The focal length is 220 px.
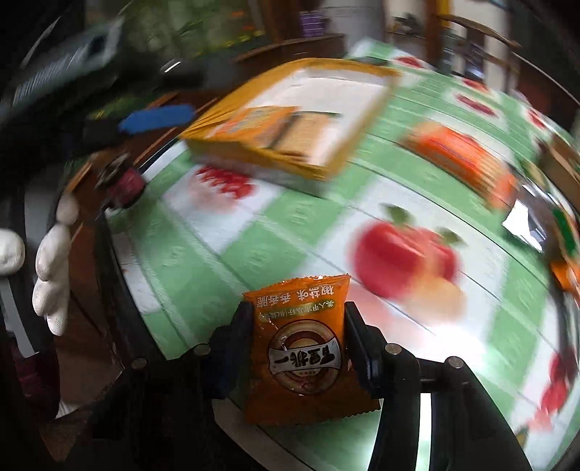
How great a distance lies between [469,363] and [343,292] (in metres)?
0.100

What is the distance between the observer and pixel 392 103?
253 millimetres

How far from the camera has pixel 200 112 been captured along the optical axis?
2.825 feet

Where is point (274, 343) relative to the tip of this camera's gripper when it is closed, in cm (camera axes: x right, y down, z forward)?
(-1.2, 1.1, -2.4)

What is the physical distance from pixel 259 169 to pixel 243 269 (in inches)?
3.63

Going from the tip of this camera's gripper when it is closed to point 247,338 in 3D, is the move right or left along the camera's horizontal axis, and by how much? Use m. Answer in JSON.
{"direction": "left", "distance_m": 0.025}

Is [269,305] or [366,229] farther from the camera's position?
[366,229]

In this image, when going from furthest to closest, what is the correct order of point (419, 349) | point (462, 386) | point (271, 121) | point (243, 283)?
point (271, 121) > point (243, 283) > point (419, 349) > point (462, 386)

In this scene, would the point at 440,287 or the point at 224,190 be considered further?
the point at 224,190

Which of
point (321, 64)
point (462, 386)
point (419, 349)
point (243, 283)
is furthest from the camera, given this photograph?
point (321, 64)

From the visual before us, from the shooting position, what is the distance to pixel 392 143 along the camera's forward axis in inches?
7.95

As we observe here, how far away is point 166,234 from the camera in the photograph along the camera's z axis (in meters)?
0.192

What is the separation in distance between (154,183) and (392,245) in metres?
0.289

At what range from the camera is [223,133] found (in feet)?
0.756

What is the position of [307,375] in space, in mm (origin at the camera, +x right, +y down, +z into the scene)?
(6, 61, 96)

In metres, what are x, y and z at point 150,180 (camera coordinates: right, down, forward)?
(-0.204, -0.097, 0.255)

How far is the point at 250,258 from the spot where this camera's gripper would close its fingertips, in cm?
5.5

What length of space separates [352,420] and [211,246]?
0.529ft

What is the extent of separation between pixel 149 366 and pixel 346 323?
9.0cm

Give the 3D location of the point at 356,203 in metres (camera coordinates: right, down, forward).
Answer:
(0.048, -0.036, 0.168)

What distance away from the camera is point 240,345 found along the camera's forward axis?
0.091 m

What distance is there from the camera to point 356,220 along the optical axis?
0.161 meters

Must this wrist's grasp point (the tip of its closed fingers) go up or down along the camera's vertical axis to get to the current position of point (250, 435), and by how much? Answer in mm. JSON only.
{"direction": "down", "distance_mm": 75}

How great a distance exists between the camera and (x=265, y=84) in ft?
0.903

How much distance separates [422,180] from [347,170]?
69mm

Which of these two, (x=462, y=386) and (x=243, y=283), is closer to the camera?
(x=462, y=386)

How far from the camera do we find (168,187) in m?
0.234
